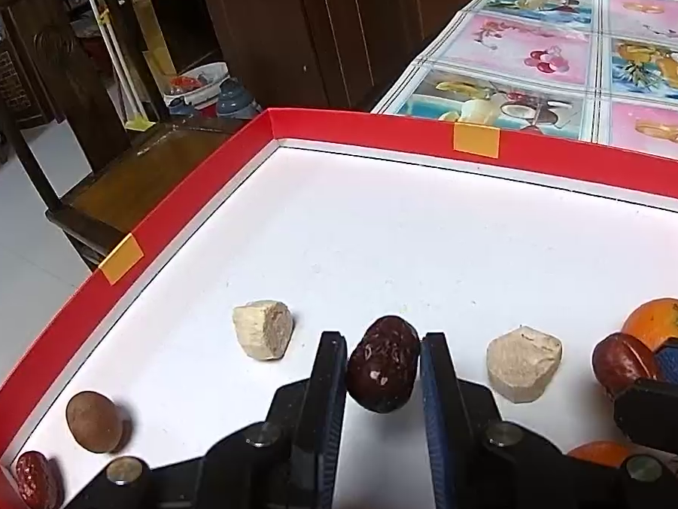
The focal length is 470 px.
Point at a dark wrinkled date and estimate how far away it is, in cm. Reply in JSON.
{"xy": [381, 370], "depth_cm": 11.2}
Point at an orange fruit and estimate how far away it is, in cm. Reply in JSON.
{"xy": [652, 322], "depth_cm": 12.9}
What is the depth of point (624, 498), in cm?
6.0
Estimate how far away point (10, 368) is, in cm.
113.0
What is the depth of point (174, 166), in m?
0.89
